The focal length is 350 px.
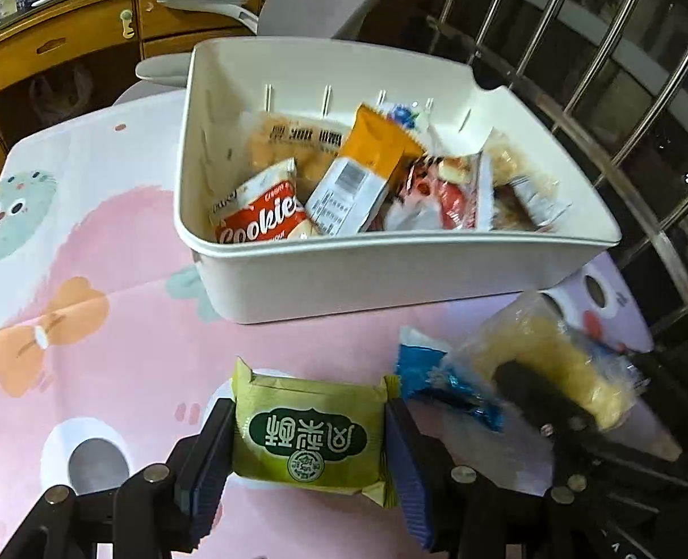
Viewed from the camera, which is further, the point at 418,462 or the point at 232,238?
the point at 232,238

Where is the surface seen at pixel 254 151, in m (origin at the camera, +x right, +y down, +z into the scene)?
(-0.062, -0.094, 0.237)

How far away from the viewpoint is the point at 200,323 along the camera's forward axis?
0.200 meters

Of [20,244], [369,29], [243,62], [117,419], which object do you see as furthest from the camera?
[369,29]

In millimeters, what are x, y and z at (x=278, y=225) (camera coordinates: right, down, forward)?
(-36, -31, 193)

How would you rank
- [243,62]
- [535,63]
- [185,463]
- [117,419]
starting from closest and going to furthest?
1. [185,463]
2. [117,419]
3. [243,62]
4. [535,63]

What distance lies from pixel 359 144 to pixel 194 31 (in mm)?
903

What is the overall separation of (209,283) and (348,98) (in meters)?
0.270

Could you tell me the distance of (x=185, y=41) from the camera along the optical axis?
747 millimetres

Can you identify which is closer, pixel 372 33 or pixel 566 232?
pixel 566 232

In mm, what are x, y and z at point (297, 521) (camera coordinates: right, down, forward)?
(-22, 127, 152)

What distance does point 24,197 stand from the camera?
0.720 ft

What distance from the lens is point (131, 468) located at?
0.474 feet

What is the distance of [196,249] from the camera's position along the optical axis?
5.05 inches

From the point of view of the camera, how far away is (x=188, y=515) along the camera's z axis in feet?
0.188

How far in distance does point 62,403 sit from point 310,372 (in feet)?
0.517

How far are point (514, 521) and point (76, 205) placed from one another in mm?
334

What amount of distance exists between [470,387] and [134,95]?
35.59 inches

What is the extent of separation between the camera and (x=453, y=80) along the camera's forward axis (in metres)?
0.339

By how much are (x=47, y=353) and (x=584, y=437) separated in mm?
294

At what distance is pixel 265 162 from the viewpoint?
0.233 metres

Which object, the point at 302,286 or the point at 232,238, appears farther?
the point at 232,238

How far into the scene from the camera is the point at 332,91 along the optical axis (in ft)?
1.071
